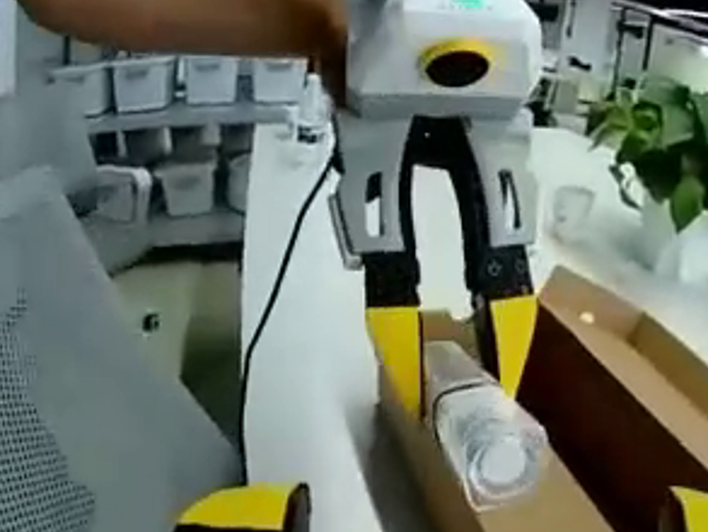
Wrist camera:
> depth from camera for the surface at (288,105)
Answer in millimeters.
2319 mm
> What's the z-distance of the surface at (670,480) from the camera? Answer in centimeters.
27.7 cm
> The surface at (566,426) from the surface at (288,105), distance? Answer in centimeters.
217.6 cm
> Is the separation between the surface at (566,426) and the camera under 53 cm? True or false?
True
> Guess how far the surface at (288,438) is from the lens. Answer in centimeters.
42.1 cm
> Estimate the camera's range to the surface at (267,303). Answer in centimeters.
62.3 cm
